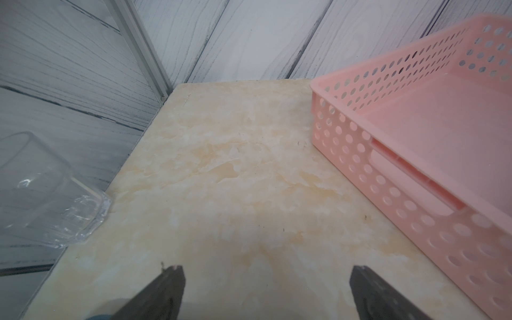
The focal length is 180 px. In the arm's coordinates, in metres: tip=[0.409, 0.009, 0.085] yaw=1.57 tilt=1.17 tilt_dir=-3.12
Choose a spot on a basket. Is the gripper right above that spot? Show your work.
Basket: at (360, 155)
Spot straight below the gripper: (263, 287)
Error right in the image ≈ 0.097 m
Error up in the image ≈ 0.092 m
Image right, in the arm's axes = (cos(yaw), sin(yaw)) = (cos(1.57), sin(1.57)) = (0.001, 1.000)
Image up, in the arm's axes = (-sin(yaw), cos(yaw)) = (-1.000, 0.001)
Move = error right × image right + error up × image up = 0.097 × (0.001, 1.000) + 0.092 × (-1.000, 0.001) = (-0.092, 0.097) m
Goal = tip + move = (0.409, 0.009) + (-0.092, 0.097) = (0.317, 0.106) m
Length of the move = √((-0.092)² + 0.097²) = 0.134 m
Lined up (within 0.02 m)? 0.134 ≥ 0.02, so no
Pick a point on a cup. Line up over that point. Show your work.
Cup: at (50, 191)
Spot straight below the gripper: (263, 287)
Error right in the image ≈ -0.203 m
Error up in the image ≈ 0.071 m
Image right, in the arm's axes = (cos(yaw), sin(yaw)) = (cos(1.57), sin(1.57)) = (0.001, 1.000)
Image up, in the arm's axes = (-sin(yaw), cos(yaw)) = (-1.000, 0.001)
Move = error right × image right + error up × image up = -0.203 × (0.001, 1.000) + 0.071 × (-1.000, 0.001) = (-0.071, -0.203) m
Goal = tip + move = (0.409, 0.009) + (-0.071, -0.203) = (0.338, -0.194) m
Length of the move = √((-0.071)² + (-0.203)²) = 0.215 m
Already lined up (within 0.02 m)? 0.215 ≥ 0.02, so no
